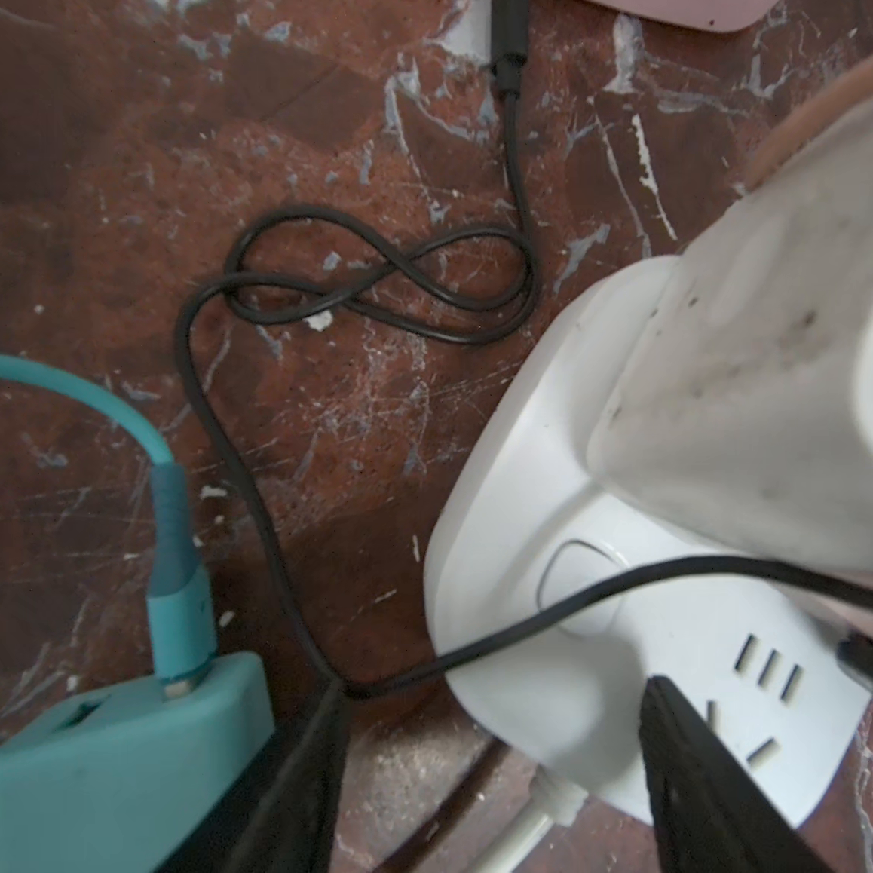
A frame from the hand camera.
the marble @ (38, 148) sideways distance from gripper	3.7 inches left
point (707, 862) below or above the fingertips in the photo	below
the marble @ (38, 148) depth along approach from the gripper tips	2.2 inches
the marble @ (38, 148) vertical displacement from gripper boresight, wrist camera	3.4 inches up
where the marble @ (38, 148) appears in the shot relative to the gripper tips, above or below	above
